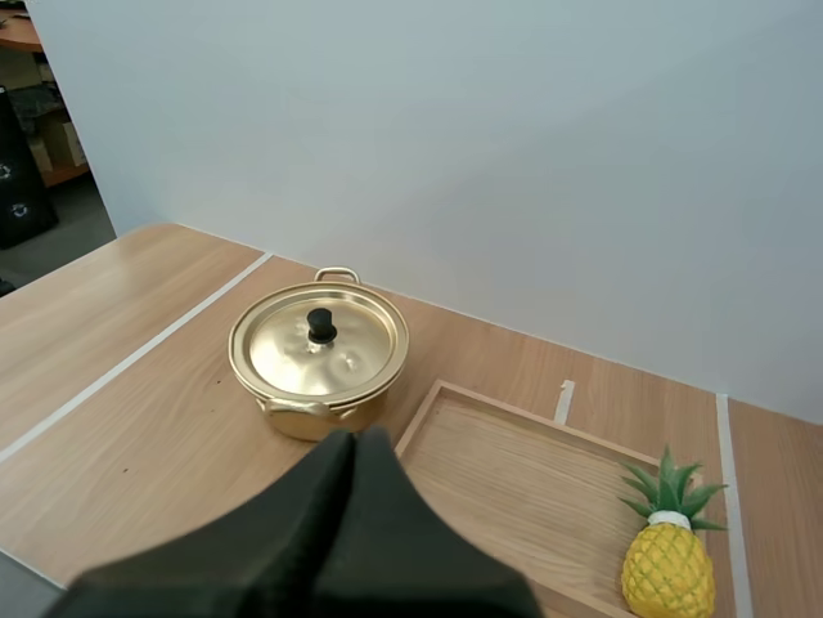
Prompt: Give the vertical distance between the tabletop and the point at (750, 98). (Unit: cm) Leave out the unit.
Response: 30.6

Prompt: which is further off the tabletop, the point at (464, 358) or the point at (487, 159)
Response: point at (487, 159)

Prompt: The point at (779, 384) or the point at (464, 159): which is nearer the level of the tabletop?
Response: point at (779, 384)

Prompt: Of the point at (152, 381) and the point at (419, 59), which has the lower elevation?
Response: point at (152, 381)

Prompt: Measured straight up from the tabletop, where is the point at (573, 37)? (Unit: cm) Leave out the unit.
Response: 33.1

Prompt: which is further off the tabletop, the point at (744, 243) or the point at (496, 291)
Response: point at (744, 243)

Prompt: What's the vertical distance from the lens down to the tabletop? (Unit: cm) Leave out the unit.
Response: 39.2

